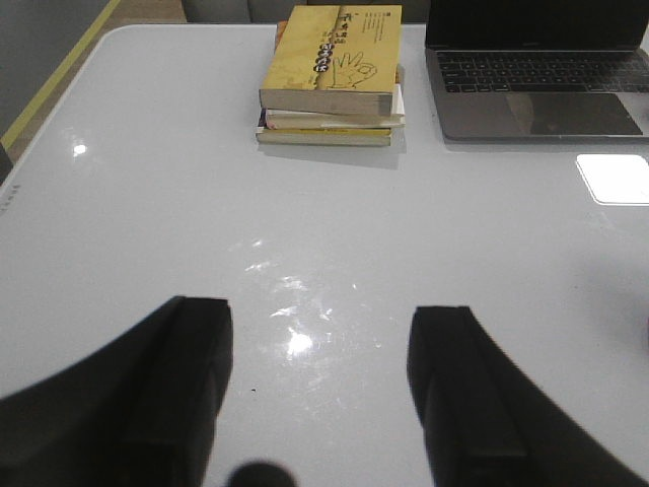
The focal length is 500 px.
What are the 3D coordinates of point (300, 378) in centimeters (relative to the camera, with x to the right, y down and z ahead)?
(-1.9, 11.8, 37.4)

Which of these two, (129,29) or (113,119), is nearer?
(113,119)

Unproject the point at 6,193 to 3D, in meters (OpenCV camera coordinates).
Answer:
(-0.329, -0.029, 0.517)

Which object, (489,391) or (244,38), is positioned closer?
(489,391)

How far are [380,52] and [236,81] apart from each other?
20.4 centimetres

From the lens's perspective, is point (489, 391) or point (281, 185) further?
point (281, 185)

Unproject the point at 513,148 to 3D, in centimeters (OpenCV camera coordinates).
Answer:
(21.2, -8.1, 56.3)

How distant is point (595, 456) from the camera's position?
6.9cm

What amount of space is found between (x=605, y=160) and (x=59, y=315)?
0.560 meters

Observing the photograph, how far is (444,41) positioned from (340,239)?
388mm

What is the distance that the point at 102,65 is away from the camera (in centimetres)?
69.8

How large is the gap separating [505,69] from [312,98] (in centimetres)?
29.0

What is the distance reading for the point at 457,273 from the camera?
0.441 metres

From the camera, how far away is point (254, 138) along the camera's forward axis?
0.581 meters

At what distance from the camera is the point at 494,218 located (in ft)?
1.601

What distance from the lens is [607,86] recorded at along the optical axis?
24.90 inches

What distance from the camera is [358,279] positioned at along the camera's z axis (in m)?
0.438

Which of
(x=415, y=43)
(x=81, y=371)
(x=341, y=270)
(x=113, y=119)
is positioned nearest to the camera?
(x=81, y=371)

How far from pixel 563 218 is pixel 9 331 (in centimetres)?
50.1

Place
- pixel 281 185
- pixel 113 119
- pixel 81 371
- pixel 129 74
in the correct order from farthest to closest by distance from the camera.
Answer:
pixel 129 74, pixel 113 119, pixel 281 185, pixel 81 371

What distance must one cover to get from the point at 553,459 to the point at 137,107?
644 mm

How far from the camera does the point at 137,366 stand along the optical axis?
8.4cm

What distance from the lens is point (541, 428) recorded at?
2.97 inches
